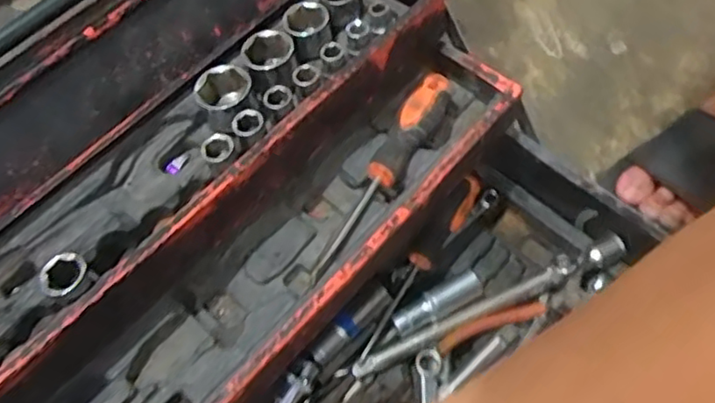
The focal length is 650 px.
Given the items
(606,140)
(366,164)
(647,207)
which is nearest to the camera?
(366,164)

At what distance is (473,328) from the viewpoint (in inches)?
21.10

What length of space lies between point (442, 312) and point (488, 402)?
0.24 meters

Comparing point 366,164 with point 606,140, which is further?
point 606,140

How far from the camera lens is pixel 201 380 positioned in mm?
439

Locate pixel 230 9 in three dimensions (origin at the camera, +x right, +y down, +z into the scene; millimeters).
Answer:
(-104, -157, 529)

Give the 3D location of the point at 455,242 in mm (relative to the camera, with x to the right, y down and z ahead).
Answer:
(87, 36, 577)

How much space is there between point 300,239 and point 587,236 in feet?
0.87

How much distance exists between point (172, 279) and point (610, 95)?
1.657 feet

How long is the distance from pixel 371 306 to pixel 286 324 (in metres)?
0.13

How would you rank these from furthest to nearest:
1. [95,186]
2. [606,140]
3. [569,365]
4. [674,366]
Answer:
[606,140] → [95,186] → [569,365] → [674,366]

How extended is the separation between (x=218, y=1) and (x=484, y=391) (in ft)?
1.22

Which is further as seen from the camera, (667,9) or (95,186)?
(667,9)

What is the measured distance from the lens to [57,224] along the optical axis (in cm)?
44.0

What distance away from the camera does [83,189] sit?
1.475 feet

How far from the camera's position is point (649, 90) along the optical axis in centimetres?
70.3

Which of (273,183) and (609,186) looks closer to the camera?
(273,183)

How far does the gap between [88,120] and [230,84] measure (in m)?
0.11

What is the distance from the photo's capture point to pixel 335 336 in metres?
0.53

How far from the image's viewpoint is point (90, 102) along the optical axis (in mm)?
474

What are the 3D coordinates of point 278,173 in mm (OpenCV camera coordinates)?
(-56, -20, 458)

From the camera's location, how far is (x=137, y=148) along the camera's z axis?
47.0cm

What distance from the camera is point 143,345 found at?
440 millimetres
